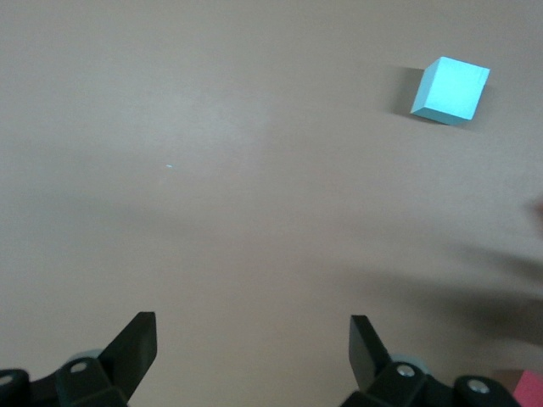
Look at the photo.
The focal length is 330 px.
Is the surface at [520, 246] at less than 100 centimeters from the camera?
yes

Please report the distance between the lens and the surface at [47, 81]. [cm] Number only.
50.5

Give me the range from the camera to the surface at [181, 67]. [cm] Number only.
48.2

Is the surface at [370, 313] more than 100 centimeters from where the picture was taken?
no

